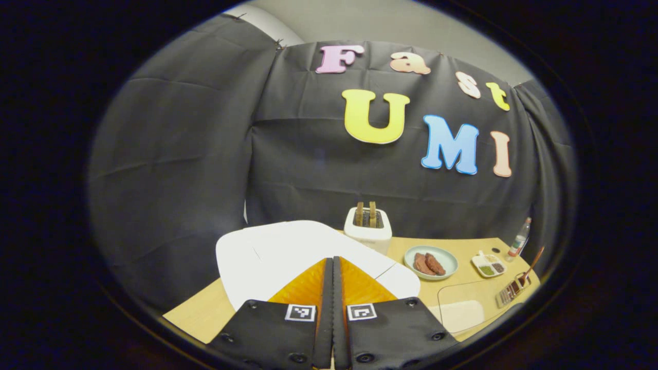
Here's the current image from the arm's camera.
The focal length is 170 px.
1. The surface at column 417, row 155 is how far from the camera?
Approximately 698 millimetres.
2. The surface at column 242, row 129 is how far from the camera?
Approximately 794 millimetres.
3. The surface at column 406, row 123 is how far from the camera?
Approximately 689 millimetres.
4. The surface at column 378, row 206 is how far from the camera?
Approximately 769 millimetres.
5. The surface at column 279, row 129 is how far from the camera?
Approximately 825 millimetres.
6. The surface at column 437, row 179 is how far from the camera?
Approximately 685 millimetres.
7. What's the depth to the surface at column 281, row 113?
Approximately 813 millimetres.
